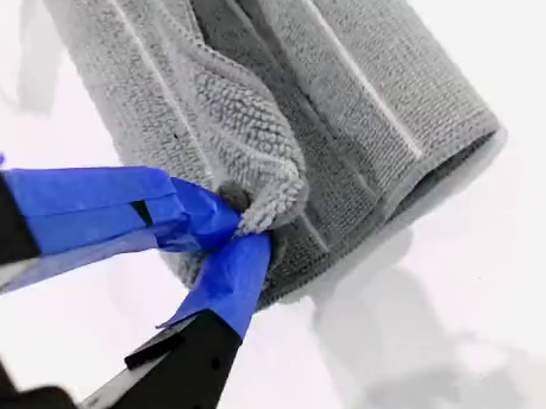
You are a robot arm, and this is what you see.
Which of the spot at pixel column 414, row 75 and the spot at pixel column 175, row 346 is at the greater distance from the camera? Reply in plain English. Of the spot at pixel column 414, row 75 and the spot at pixel column 175, row 346, the more distant from the viewpoint is the spot at pixel column 414, row 75.
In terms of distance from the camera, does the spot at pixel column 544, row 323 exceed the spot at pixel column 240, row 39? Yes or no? no
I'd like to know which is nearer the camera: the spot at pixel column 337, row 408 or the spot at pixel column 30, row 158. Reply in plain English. Weighing the spot at pixel column 337, row 408 against the spot at pixel column 30, row 158 for camera distance, the nearer is the spot at pixel column 337, row 408.
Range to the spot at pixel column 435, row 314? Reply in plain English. Relative to the camera, the spot at pixel column 435, row 314 sits at a depth of 16.9 cm.
